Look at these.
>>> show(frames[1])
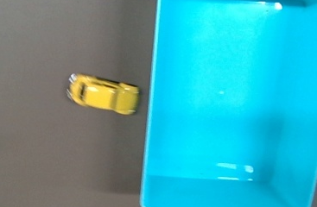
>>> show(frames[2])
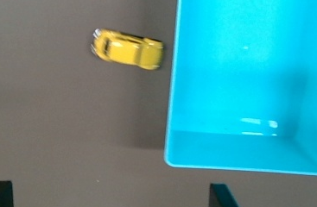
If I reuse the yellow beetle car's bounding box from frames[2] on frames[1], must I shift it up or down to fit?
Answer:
Down
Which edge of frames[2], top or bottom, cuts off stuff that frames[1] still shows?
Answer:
Top
